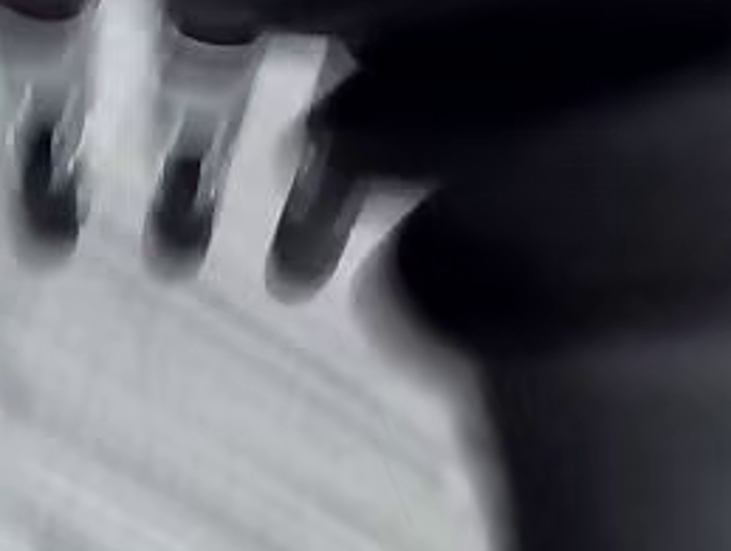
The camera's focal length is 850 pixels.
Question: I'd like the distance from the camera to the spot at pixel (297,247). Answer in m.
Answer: around 0.167 m

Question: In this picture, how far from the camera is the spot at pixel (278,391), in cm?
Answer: around 66.7 cm

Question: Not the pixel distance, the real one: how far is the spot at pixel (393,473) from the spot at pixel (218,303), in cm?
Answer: around 20.1 cm

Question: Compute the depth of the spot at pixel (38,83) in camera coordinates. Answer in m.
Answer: around 0.130 m

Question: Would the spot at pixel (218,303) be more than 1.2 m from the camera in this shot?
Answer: no

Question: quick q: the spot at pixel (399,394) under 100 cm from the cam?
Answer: yes

